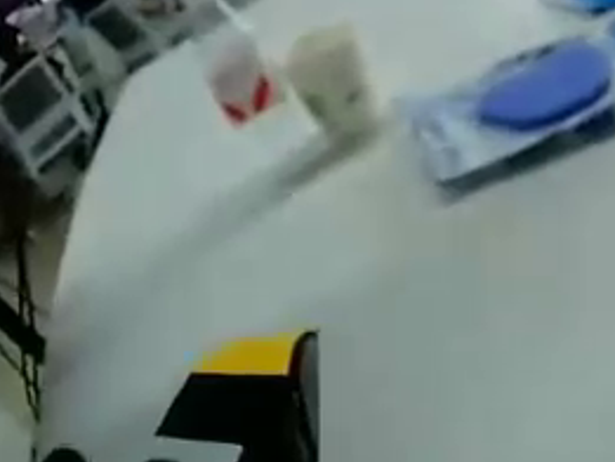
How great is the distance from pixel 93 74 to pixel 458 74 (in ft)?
11.803

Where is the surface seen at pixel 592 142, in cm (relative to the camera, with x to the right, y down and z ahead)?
(17.8, -5.3, 27.4)

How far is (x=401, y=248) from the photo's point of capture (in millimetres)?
303

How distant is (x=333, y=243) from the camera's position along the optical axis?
1.119ft

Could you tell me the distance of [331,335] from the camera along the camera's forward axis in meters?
0.288

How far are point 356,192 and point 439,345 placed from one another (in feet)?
0.499

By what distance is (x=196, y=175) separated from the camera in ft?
1.731

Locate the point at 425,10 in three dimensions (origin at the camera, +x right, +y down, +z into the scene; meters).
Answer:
(0.135, -0.269, 0.560)

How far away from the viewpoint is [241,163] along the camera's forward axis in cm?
49.4

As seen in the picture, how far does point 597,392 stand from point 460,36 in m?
0.396

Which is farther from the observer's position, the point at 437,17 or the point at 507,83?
the point at 437,17

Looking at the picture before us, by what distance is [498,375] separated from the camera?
0.704 feet

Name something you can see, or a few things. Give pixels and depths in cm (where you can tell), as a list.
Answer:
- white table (519, 295): 23.5 cm
- clear bag (458, 147)
- pale cup (335, 78): 38.0 cm

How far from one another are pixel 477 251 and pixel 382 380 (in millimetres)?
91

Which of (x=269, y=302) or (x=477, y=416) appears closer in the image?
(x=477, y=416)

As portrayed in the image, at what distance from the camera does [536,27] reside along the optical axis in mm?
407

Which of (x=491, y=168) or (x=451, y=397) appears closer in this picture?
(x=451, y=397)

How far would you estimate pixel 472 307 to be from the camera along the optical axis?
248mm
